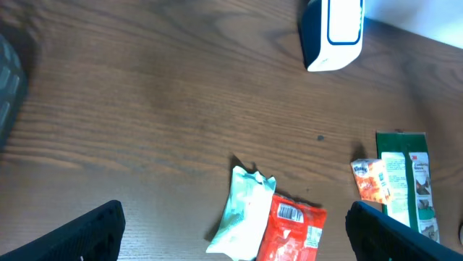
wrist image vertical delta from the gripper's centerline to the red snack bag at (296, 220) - 212 millimeters down
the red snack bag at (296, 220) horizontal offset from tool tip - 99 millimeters right
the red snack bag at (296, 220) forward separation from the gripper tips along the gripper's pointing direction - 195 millimeters
